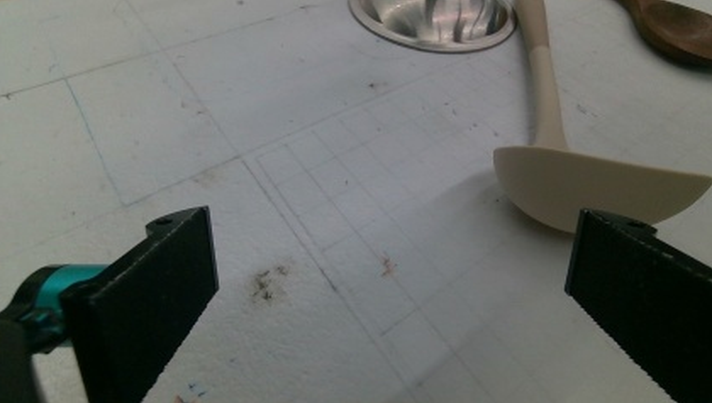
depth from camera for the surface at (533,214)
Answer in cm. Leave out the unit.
17.8
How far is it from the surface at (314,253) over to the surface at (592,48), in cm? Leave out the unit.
29.4
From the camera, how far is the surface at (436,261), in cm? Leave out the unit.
17.9
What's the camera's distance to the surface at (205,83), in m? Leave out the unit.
0.247
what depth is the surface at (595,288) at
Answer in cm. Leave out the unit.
8.6
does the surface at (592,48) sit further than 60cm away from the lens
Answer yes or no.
no
